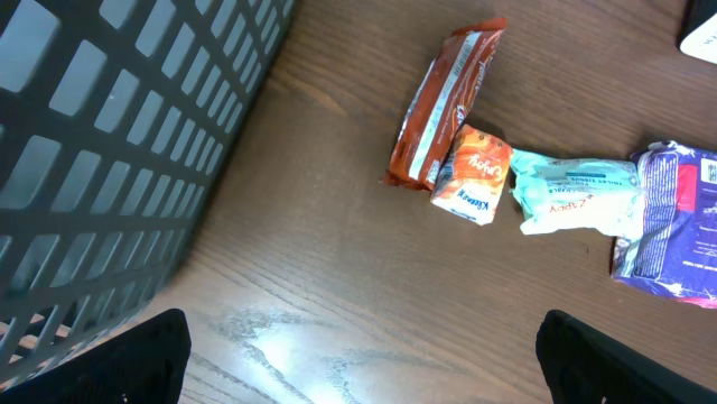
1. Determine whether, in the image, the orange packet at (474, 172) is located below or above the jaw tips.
above
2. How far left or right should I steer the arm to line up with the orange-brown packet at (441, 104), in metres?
right: 0.069 m
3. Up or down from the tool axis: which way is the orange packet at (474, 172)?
down
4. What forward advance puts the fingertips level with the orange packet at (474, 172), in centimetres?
21.5 cm
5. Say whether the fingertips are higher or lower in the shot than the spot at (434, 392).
higher
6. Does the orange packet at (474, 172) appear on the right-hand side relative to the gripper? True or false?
true
